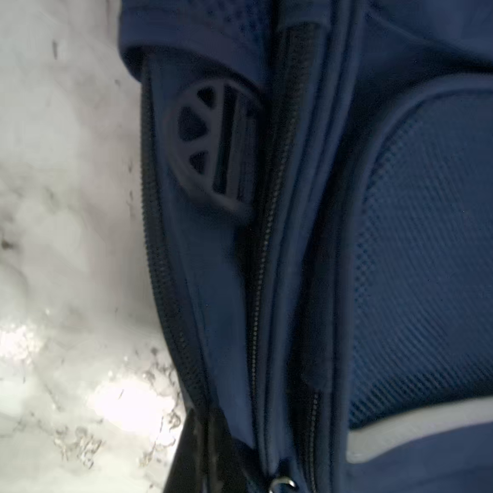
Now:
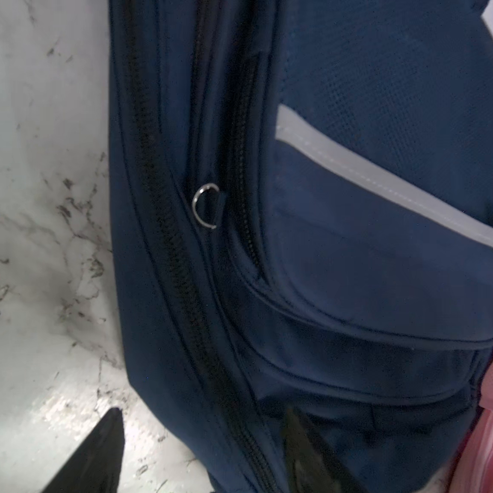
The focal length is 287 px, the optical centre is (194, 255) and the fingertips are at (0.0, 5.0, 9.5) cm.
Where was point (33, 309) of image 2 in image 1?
[119, 458]
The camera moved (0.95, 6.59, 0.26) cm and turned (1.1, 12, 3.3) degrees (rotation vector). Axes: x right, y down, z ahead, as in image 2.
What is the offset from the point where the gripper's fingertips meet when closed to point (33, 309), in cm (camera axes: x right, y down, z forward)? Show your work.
Same point in image 1: (119, 458)
Lens distortion: small
Without the rotation = (119, 458) rotated by (-1.1, -12, -3.3) degrees = (62, 489)
Shift in y = 489 - 309 = 180 px
Pixels from centre = 489 - 255 = 234 px
Depth = (focal length · move down - pixels from centre · move ahead) / shift = (287 · 6.59 - 234 · 0.26) / 180 = (1891.33 - 60.84) / 180 = 1830.49 / 180 = 10.2 cm
Right of the camera = (x - centre x) · depth / focal length = (33 - 194) · 10.2 / 287 = -5.7 cm
Down from the camera = (y - centre y) · depth / focal length = (309 - 255) · 10.2 / 287 = 1.9 cm
From the fingertips = (right, down, depth) - fingertips = (-5.7, 1.9, 10.2) - (0.0, 5.0, 9.5) = (-5.7, -3.1, 0.7) cm
Between the fingers? no
